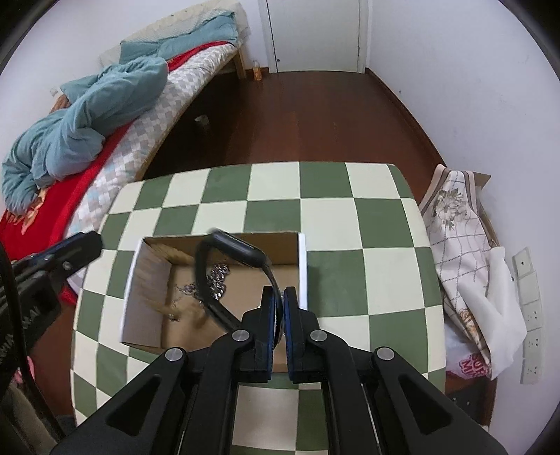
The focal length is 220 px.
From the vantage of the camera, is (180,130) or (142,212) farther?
(180,130)

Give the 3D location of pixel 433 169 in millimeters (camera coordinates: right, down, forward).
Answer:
(848, -375, 911)

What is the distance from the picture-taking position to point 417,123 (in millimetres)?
988

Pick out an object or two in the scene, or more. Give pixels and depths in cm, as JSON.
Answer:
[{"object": "open cardboard box", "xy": [153, 252], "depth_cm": 23.1}, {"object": "floral bag", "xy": [455, 224], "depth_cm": 49.1}, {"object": "black watch", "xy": [230, 248], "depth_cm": 10.9}]

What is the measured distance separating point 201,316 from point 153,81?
0.641m

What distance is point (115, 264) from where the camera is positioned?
0.935ft

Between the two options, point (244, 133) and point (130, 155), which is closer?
point (130, 155)

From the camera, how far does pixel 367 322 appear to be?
0.701 ft

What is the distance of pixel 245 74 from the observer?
1.662m

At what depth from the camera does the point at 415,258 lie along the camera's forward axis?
0.241 m

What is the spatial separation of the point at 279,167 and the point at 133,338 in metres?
0.316

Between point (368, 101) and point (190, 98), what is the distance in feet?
4.167

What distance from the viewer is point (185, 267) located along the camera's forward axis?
0.875 ft

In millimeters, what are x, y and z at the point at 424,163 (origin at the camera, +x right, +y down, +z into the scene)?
(801, -406, 938)

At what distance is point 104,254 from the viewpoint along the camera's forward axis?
0.975ft

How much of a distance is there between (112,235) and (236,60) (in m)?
2.035

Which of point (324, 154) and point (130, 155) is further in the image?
point (324, 154)

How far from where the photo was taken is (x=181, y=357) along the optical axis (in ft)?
0.204
